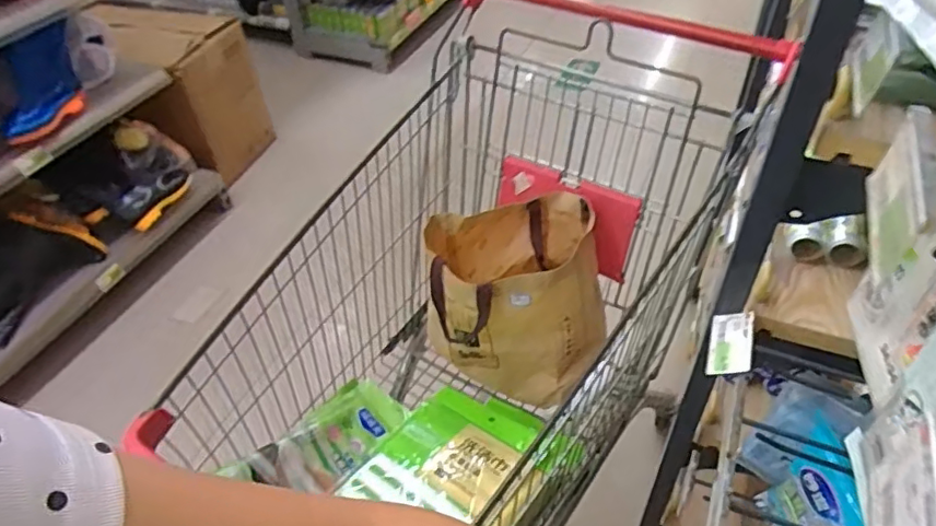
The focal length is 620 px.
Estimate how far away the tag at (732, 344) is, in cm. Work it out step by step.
Opposite edges: (730, 313), (730, 376)
Physical size: about 6.4 cm
Size in pixels = 376 - 313 = 63 px
Depth = focal length * physical size / size in pixels = 620 * 6.4 / 63 = 63.0 cm
